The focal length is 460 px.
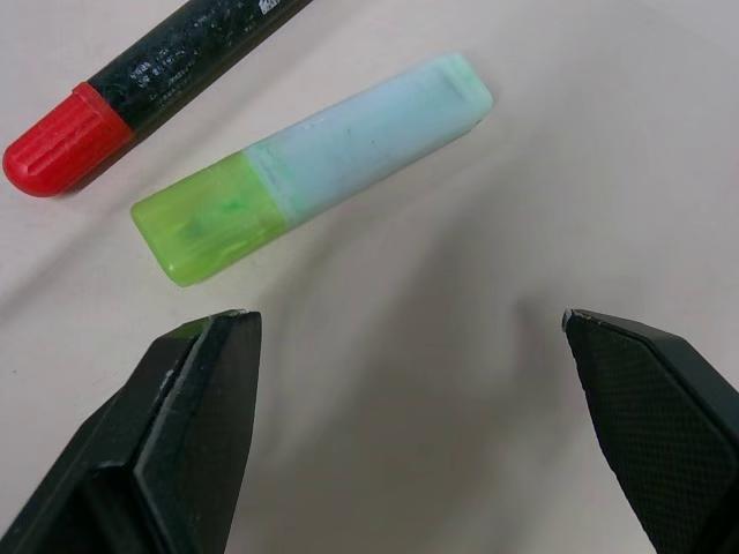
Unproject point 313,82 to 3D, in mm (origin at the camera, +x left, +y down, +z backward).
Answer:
(15, -59, -138)

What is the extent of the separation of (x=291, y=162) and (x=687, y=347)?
9.2cm

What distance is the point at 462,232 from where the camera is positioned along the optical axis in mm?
134

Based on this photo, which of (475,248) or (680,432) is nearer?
(680,432)

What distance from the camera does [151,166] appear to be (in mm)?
125

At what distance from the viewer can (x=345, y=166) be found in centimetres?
12.1

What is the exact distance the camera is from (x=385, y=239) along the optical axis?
13.0cm

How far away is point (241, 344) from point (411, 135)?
2.96 inches

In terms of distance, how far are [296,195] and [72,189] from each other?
0.060 meters

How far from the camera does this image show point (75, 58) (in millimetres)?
130

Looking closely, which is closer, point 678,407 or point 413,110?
point 678,407

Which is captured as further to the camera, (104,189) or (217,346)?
(104,189)

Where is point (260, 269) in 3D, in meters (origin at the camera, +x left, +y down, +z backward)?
(0.028, -0.002, -0.123)

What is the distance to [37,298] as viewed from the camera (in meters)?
0.111

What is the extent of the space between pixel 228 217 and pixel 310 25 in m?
0.074

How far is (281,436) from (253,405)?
20 mm

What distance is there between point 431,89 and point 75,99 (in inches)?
3.63

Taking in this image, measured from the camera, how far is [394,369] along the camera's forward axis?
4.66 inches

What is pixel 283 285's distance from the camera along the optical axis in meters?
0.122

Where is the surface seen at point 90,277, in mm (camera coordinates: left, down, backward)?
(69, 0, -114)

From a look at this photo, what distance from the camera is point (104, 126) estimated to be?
4.32 inches
